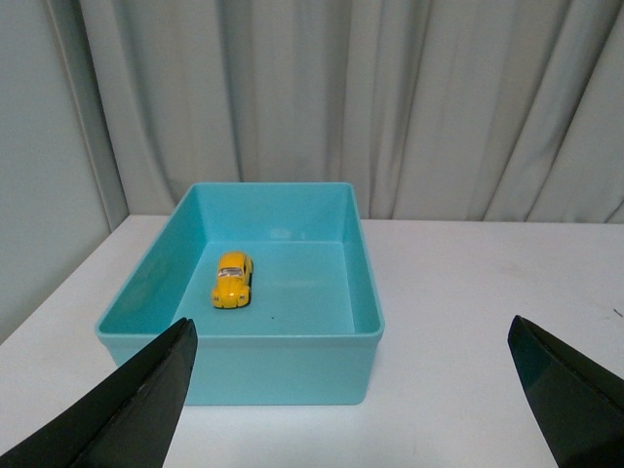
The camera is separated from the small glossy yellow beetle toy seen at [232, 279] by 47.5 centimetres.
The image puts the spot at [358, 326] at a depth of 41.8 centimetres.
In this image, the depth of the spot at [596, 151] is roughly 59.1 centimetres.
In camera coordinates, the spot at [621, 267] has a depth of 56.9 centimetres.
